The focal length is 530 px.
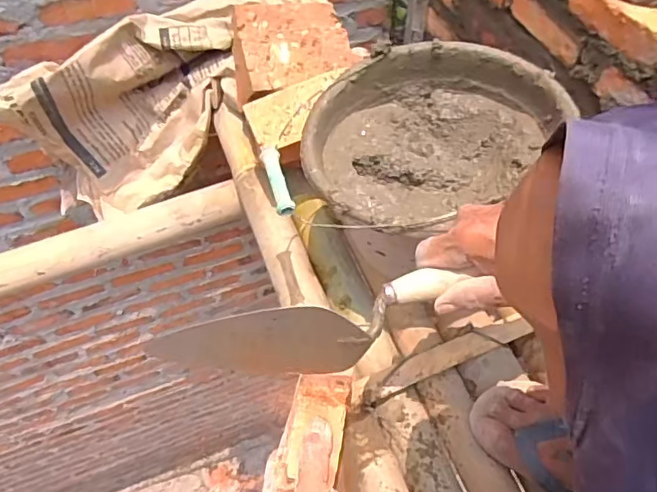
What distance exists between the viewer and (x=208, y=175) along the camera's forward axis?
3.060ft

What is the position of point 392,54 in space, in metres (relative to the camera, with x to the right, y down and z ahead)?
(0.075, -0.223, 0.622)

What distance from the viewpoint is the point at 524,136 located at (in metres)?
0.60

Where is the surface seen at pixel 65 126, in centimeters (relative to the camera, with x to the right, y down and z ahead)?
(-40.3, -18.4, 81.3)

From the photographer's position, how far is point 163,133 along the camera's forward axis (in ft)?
2.99

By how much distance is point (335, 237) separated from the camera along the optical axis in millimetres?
723

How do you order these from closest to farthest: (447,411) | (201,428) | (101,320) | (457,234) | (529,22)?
(457,234) < (447,411) < (529,22) < (101,320) < (201,428)

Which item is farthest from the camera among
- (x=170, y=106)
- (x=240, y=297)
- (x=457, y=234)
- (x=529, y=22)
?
(x=240, y=297)

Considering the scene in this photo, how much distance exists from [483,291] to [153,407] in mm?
2116

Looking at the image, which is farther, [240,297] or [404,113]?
[240,297]

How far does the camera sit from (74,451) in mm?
2233

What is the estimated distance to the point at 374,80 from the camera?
0.63 m

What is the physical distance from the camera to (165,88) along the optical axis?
893 millimetres

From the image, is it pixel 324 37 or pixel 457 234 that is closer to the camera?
pixel 457 234

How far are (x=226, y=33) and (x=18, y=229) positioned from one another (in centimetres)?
67.8

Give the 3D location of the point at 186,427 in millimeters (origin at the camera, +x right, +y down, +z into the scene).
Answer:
(-683, 871, 2550)

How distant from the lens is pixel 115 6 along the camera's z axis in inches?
33.74

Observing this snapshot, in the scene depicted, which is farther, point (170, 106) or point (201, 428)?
point (201, 428)

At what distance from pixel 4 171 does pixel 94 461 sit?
182.2 cm

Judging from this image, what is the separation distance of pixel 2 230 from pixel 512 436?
1102 mm

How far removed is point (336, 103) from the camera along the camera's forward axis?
1.966 ft

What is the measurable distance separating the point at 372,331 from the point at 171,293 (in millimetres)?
1281

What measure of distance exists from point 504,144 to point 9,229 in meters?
1.05
